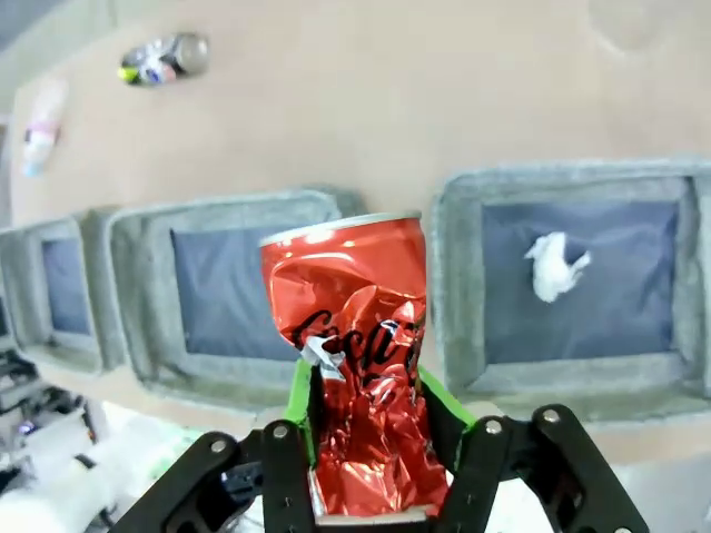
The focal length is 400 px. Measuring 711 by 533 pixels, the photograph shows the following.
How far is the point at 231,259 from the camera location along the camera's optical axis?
1.483 ft

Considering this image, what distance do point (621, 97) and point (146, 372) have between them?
2.029ft

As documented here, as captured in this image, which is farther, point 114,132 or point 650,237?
point 114,132

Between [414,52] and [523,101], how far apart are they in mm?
118

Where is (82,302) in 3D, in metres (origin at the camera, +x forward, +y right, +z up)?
(0.545, -0.435, -0.055)

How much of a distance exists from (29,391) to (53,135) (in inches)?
71.15

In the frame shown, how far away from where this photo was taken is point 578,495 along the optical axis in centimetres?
7.5

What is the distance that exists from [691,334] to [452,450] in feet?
1.20

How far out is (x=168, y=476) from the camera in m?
0.09

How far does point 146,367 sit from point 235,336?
0.12 metres

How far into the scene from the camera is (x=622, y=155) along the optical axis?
0.33 metres

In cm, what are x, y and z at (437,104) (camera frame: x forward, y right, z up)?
(37.0, 8.0, 15.9)

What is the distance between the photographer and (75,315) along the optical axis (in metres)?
0.56

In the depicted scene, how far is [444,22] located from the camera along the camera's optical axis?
35.4cm

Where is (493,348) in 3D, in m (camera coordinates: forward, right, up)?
(0.384, 0.138, -0.082)

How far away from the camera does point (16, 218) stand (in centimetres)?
59.2

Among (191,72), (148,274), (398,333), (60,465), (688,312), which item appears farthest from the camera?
(60,465)

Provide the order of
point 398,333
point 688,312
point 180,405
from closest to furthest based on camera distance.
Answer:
point 398,333, point 688,312, point 180,405

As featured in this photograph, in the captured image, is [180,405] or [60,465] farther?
[60,465]

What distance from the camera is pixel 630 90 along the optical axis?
0.31m

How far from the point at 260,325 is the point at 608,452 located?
435 mm

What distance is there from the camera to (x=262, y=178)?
43.2 cm

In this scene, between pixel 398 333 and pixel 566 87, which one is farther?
pixel 566 87
